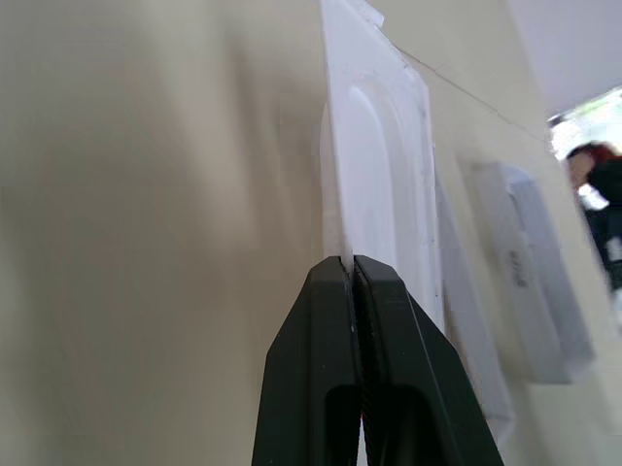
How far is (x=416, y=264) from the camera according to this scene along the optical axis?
17.1cm

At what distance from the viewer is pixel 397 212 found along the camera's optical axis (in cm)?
16.5

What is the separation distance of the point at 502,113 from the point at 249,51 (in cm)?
38.5

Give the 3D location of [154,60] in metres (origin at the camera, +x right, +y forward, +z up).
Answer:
(-0.060, 0.146, 0.067)

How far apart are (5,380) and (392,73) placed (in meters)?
0.17

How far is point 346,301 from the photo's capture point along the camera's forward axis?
71 millimetres

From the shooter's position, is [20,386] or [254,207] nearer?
[20,386]

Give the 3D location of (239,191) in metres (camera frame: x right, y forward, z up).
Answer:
(-0.029, 0.156, 0.017)

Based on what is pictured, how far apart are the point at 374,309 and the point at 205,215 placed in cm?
9.0

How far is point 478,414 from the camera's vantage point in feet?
0.19

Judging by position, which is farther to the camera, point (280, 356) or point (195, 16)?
point (195, 16)

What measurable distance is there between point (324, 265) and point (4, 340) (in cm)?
8.2

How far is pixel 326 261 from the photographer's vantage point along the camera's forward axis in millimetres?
88

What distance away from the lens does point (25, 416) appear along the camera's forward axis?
0.304ft

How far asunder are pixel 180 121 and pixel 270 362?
114 mm

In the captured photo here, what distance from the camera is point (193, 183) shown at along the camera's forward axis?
0.14 meters

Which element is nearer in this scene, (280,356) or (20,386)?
(280,356)

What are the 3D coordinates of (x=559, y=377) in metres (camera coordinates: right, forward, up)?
(0.186, 0.284, -0.107)

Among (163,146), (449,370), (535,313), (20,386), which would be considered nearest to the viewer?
(449,370)

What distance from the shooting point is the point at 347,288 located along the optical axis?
2.96 inches

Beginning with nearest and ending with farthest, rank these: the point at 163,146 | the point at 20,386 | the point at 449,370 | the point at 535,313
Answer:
the point at 449,370
the point at 20,386
the point at 163,146
the point at 535,313

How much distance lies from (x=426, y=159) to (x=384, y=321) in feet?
0.48

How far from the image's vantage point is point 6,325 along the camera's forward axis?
0.10m
